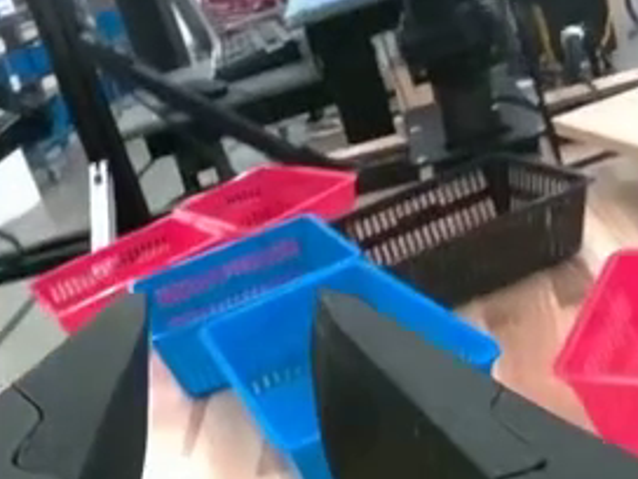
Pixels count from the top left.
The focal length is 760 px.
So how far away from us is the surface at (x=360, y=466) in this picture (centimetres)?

9.1 cm

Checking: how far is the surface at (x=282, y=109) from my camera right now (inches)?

58.5 in

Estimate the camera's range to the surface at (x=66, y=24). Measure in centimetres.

80.7 cm

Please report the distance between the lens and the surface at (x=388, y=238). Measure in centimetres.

67.2 cm

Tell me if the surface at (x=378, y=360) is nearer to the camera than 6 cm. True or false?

false

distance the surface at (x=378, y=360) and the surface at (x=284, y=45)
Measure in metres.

1.513 m

